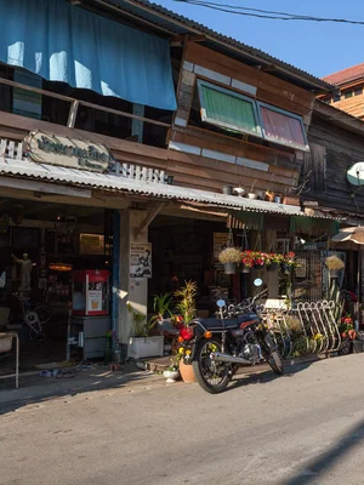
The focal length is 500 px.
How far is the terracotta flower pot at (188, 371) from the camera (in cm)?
776.6
